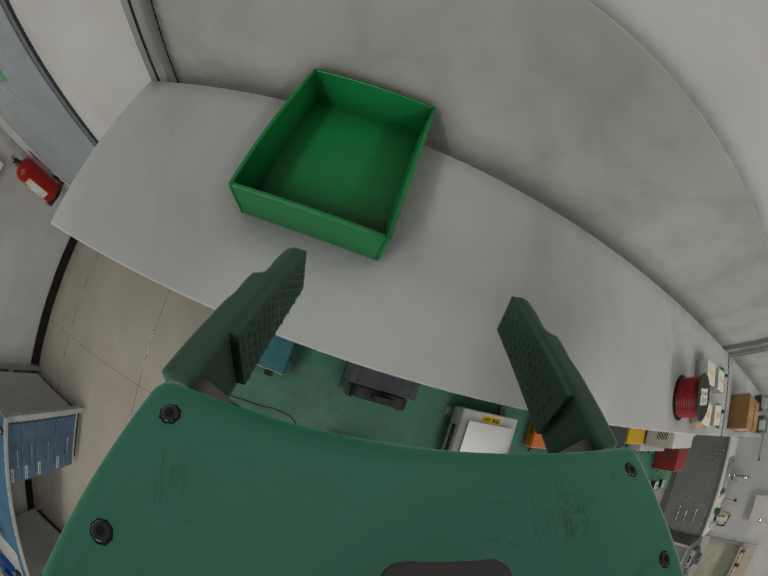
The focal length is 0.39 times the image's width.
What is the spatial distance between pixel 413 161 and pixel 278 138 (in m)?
0.135

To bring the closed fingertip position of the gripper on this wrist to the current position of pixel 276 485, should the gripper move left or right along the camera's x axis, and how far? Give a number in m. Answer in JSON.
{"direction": "left", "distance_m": 0.027}

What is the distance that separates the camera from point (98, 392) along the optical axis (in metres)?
1.268

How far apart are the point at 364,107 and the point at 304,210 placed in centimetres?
16.9

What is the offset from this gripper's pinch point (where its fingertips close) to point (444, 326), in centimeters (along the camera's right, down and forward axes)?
(4.3, 3.3, 12.0)

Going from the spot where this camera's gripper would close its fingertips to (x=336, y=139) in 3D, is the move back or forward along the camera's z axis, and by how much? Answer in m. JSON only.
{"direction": "forward", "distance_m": 0.141}

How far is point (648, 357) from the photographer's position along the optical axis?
32.4cm

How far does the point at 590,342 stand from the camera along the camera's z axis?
0.300m

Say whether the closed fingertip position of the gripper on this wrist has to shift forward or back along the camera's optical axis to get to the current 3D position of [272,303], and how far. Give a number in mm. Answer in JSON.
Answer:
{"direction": "back", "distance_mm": 42}

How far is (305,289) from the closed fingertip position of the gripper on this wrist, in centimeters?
13.0

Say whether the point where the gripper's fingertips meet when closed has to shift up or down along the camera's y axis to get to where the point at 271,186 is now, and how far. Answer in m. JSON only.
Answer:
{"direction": "up", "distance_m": 0.100}

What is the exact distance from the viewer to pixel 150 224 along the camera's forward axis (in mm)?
229

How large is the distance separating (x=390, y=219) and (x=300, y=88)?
16.7cm

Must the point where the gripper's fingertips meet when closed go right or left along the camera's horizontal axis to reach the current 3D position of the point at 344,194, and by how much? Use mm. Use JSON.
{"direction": "left", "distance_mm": 50}

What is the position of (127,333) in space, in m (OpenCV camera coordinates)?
(-1.697, 0.301, 1.427)

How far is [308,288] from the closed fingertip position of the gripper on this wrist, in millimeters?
129

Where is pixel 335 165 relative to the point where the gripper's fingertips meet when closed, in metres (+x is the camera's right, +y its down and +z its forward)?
(-0.061, -0.126, 0.133)

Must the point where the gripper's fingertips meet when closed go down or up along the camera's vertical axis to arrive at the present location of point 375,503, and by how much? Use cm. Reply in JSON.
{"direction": "down", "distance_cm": 2.9}

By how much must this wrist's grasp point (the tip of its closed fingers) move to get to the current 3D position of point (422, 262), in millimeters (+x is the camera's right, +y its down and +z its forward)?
(24, -26, 131)

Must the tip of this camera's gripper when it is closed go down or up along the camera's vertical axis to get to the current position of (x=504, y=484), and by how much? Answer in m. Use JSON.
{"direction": "down", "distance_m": 0.031}
